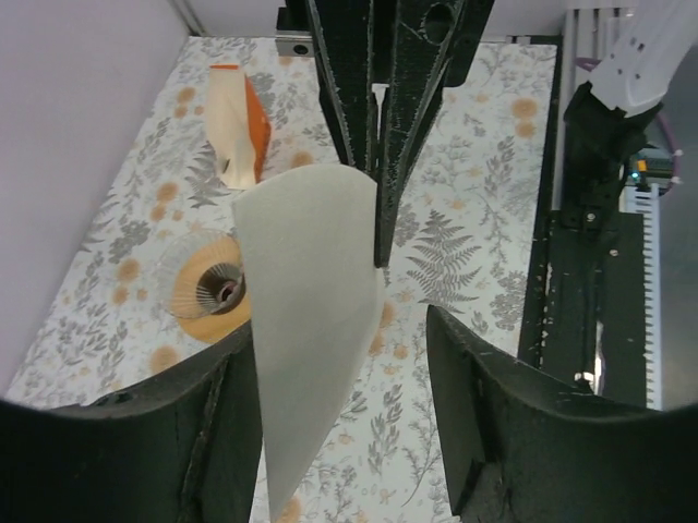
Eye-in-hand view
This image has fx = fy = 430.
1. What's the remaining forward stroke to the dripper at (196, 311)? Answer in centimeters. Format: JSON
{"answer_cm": 17.8}
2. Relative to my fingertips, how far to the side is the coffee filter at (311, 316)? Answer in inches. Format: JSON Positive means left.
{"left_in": 0.4}
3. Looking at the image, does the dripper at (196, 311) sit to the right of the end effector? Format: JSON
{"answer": false}
